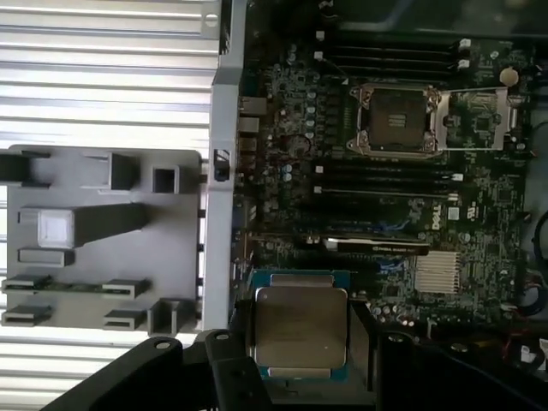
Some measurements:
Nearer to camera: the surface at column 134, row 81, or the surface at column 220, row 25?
The surface at column 220, row 25 is closest.
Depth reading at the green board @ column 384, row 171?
Approximately 14.1 inches.
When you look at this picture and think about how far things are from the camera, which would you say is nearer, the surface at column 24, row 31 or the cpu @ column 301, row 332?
The closer one is the cpu @ column 301, row 332.
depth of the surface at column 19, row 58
Approximately 15.0 inches.
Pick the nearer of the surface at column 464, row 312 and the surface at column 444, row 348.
The surface at column 444, row 348 is in front.
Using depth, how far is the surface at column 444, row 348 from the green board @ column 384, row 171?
About 10.6 inches.
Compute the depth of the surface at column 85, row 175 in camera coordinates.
Close to 14.9 inches.
